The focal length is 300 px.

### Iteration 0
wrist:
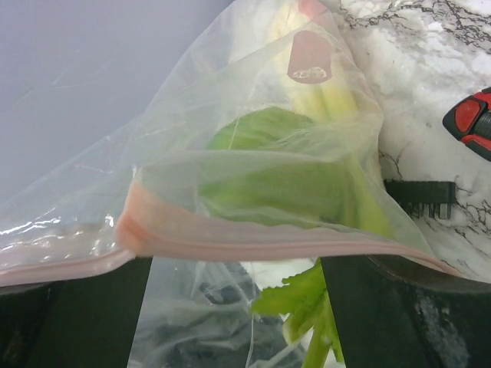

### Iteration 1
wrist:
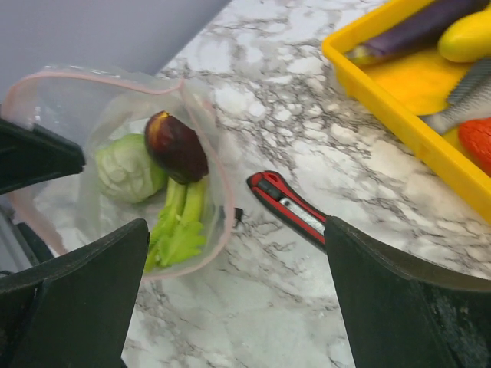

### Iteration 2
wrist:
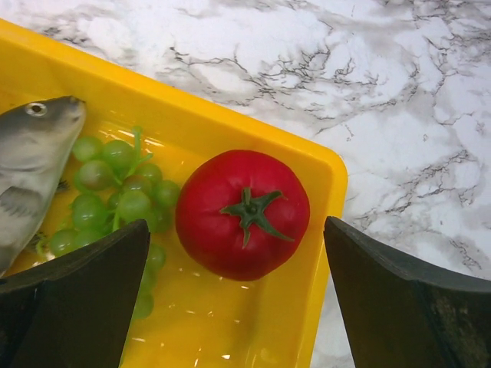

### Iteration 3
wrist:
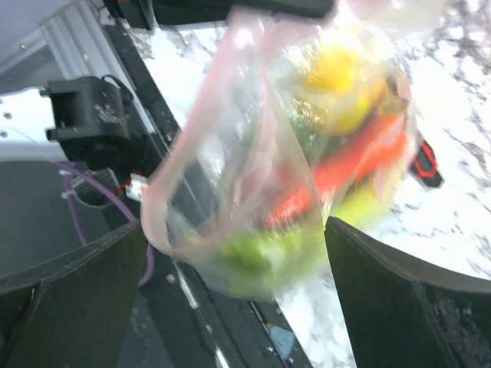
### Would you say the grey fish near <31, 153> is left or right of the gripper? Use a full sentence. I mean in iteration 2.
With the gripper as reference, the grey fish near <31, 153> sits to the left.

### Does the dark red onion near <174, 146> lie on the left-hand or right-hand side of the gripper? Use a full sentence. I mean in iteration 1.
To line up with the dark red onion near <174, 146>, the gripper must shift left.

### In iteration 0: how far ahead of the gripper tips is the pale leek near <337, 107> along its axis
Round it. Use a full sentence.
The approach-axis offset between the TCP and the pale leek near <337, 107> is 11cm.

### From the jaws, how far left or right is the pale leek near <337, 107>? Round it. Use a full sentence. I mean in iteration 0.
The sideways correction needed to align the end effector with the pale leek near <337, 107> is 7cm right.

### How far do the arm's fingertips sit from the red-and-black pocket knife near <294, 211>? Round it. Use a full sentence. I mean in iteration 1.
The distance from the fingertips to the red-and-black pocket knife near <294, 211> is 19cm.

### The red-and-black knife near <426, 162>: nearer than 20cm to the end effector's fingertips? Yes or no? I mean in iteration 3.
no

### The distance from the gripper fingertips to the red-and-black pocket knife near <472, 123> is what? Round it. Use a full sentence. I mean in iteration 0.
Measured at the fingertips, my distance to the red-and-black pocket knife near <472, 123> is 14cm.

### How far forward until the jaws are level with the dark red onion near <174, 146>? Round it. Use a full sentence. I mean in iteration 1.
The forward distance from the fingertips along the approach axis to the dark red onion near <174, 146> is 15cm.

